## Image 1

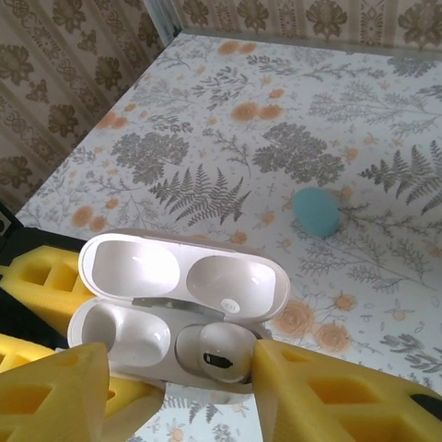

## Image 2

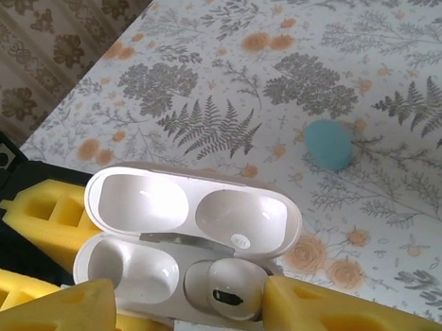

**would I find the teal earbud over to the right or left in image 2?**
Right.

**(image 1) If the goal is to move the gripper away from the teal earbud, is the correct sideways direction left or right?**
Left.

